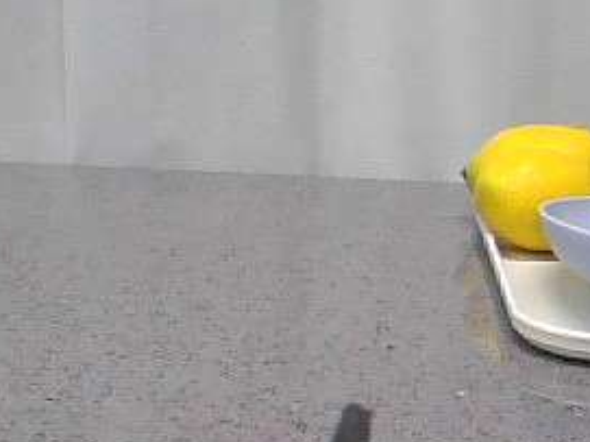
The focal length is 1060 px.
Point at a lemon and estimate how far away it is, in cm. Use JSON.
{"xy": [514, 179], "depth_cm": 57.3}
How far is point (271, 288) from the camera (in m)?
0.53
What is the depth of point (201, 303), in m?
0.51
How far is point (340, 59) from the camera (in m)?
0.76
